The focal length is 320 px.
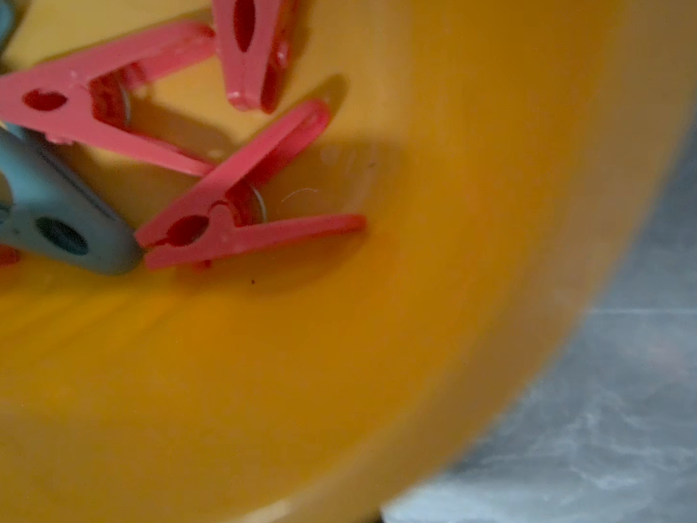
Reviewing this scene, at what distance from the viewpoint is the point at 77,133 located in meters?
0.070

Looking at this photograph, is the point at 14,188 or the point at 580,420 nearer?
the point at 14,188

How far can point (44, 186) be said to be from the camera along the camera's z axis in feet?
0.230

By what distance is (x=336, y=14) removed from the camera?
7.1cm

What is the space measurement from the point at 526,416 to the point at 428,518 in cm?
4.4

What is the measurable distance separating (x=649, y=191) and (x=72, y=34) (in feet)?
0.466

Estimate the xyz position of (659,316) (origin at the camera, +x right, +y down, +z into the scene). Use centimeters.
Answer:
(7.8, 1.3, 8.9)

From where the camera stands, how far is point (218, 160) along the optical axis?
0.077 meters

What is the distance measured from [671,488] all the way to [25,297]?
0.578ft

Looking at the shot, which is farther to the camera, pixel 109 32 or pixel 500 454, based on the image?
pixel 500 454

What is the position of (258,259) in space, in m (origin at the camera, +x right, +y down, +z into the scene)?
(-0.022, -0.001, 0.078)

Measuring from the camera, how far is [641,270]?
0.285 ft

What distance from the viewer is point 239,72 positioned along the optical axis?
0.219ft

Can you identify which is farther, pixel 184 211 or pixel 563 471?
pixel 563 471

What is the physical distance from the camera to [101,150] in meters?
0.079

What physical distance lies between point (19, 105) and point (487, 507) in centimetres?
16.0

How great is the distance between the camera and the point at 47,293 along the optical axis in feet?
0.236
